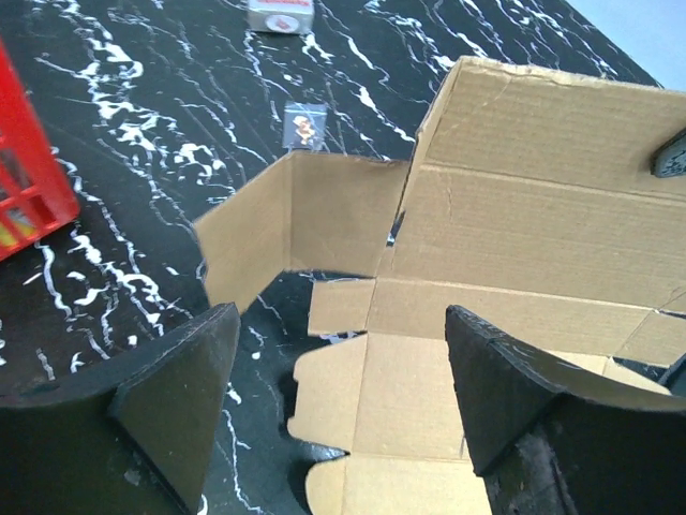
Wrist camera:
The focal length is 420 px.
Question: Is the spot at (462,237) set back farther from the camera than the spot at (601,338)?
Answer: no

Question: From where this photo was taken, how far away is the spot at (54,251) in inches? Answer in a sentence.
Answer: It's about 12.6 in away.

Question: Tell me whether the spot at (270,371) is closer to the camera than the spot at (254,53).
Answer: yes

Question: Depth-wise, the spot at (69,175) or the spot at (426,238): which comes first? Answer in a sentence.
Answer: The spot at (426,238) is closer to the camera.

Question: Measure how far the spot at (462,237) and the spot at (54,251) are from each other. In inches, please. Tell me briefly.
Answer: Close to 12.0 in.

